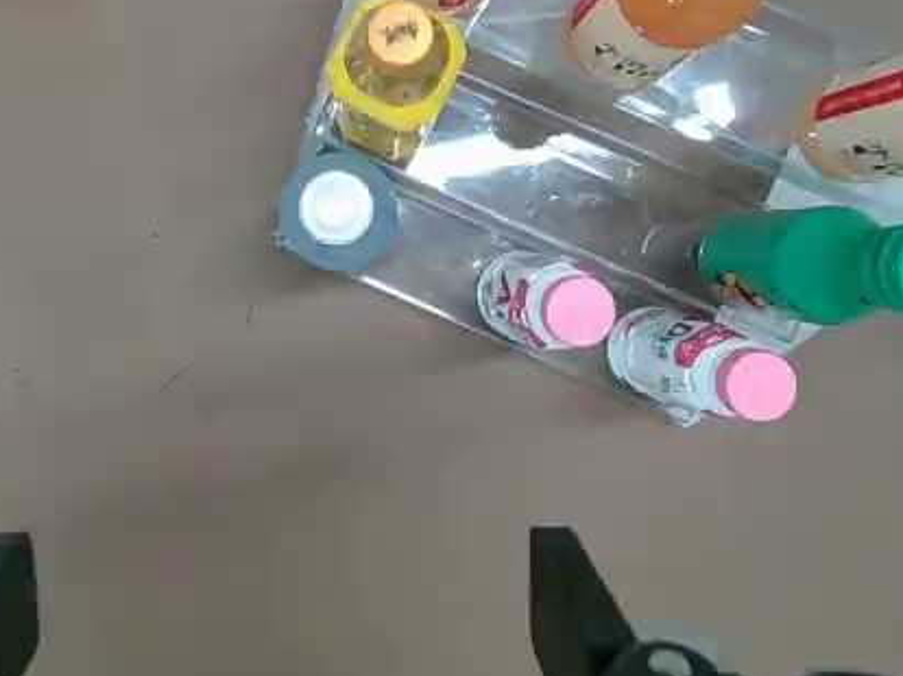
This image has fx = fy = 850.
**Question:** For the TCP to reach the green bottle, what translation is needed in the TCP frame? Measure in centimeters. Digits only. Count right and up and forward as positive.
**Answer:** +26.0, +1.0, +28.5

